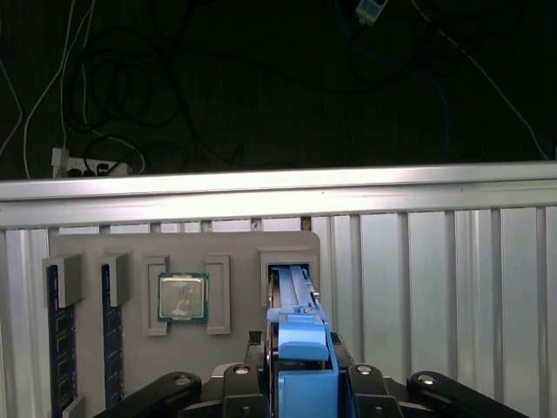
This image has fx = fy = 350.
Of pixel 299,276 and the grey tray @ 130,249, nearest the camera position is pixel 299,276.
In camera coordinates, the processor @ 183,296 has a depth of 25.5 centimeters.
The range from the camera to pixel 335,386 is 11.2 centimeters.
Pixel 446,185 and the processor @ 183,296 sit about 22.9 centimeters from each other.
